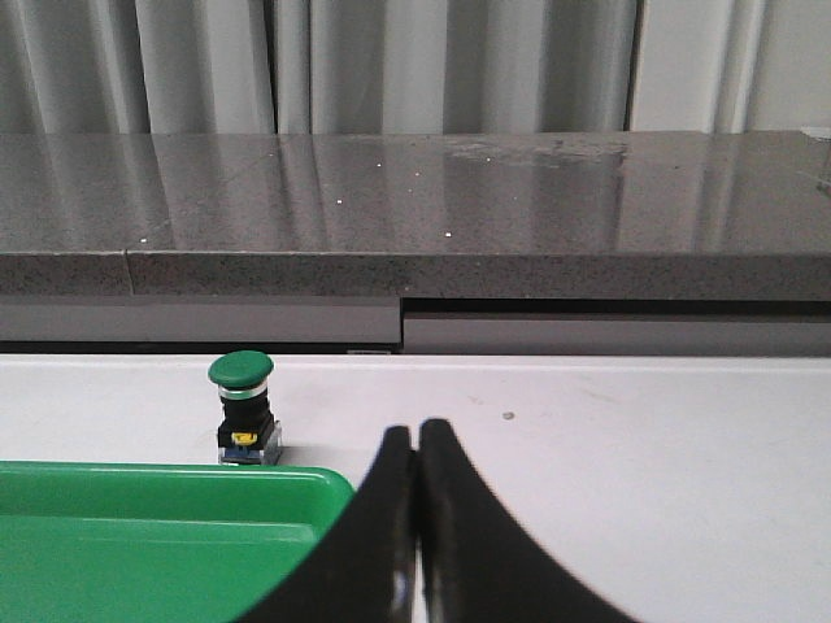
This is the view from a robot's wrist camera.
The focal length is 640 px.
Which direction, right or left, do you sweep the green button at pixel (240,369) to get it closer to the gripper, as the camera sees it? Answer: right
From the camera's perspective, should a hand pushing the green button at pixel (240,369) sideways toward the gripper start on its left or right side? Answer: left
